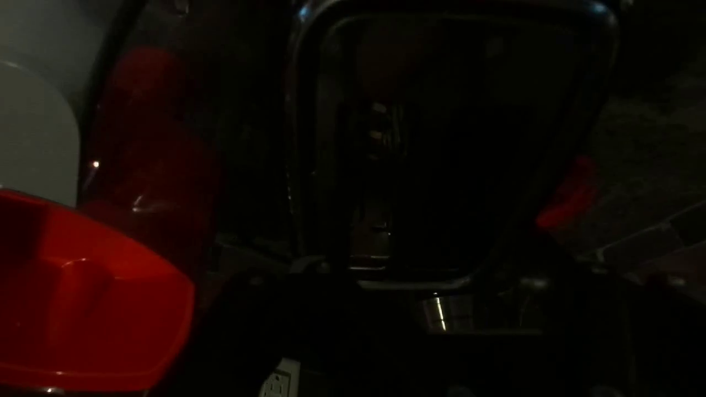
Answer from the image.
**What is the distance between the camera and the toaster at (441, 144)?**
19 centimetres.

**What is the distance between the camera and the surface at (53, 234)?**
26 centimetres.

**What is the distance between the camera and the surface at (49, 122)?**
11 centimetres.

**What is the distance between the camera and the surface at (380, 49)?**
15 centimetres.

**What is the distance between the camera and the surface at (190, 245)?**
16 centimetres.

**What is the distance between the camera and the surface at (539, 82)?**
16 centimetres.

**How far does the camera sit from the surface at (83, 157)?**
12 centimetres.

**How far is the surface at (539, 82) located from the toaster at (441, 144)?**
5 centimetres.

